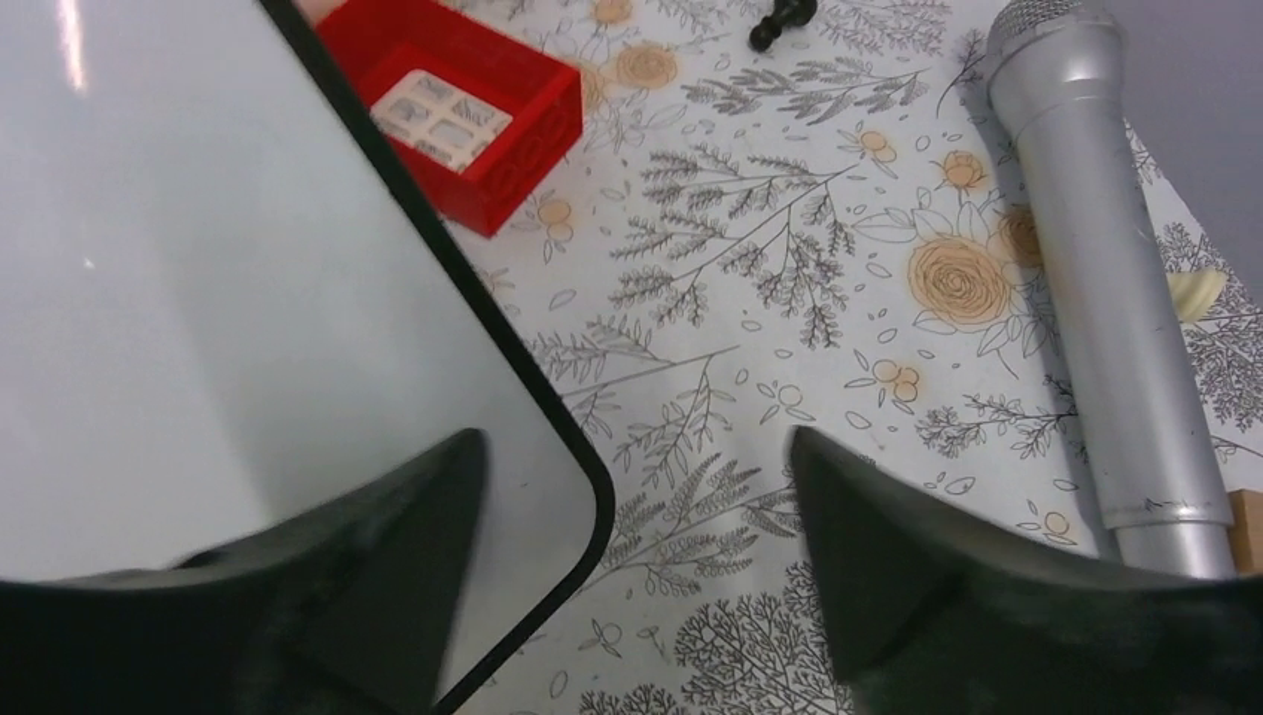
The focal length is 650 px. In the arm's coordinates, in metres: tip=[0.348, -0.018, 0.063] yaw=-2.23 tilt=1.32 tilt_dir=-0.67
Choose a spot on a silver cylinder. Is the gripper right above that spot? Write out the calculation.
Silver cylinder: pixel (1055, 85)
Going straight down, the gripper lands at: (628, 504)
Offset right in the image ≈ 0.159 m
Offset up in the image ≈ 0.150 m
Image right, in the arm's axes = (cos(yaw), sin(yaw)) = (cos(-2.23), sin(-2.23)) = (-0.612, -0.790)
Image up, in the arm's axes = (-sin(yaw), cos(yaw)) = (0.790, -0.612)
Move = offset right × image right + offset up × image up = 0.159 × (-0.612, -0.790) + 0.150 × (0.790, -0.612) = (0.021, -0.217) m
New position = tip + move = (0.348, -0.018) + (0.021, -0.217) = (0.369, -0.235) m
Length of the move = √(0.021² + (-0.217)²) = 0.218 m
Lined up (within 0.02 m)? 0.218 ≥ 0.02, so no
